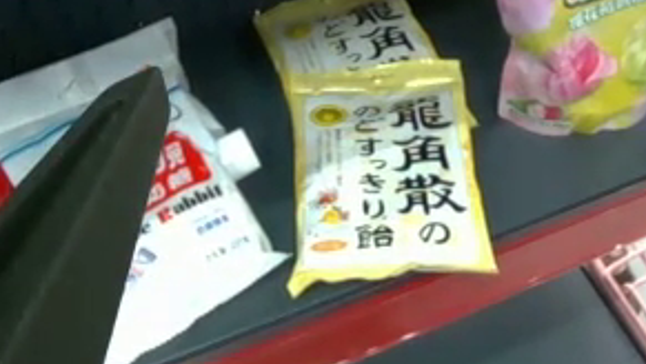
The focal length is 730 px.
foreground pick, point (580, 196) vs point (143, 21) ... point (580, 196)
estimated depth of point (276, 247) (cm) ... 48.6
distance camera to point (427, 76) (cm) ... 55.8
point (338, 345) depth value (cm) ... 47.6
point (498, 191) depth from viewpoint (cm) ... 51.1
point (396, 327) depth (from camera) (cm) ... 48.2
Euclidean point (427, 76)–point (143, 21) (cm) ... 24.0
